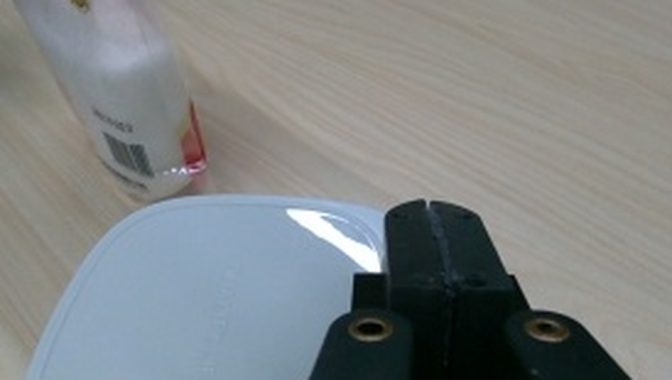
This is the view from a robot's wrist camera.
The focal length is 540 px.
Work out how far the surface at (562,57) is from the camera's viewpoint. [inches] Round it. The range from the camera to the surface at (562,57) is 15 in.
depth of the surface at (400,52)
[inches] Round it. The estimated depth of the surface at (400,52) from the camera is 15 in.
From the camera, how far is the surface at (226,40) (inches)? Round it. The camera sees the surface at (226,40) at a depth of 16 in.
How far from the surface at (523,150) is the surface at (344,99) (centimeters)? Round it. The distance separating the surface at (344,99) and the surface at (523,150) is roughly 12 cm.
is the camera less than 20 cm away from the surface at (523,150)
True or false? false
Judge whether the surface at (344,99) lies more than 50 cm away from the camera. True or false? false
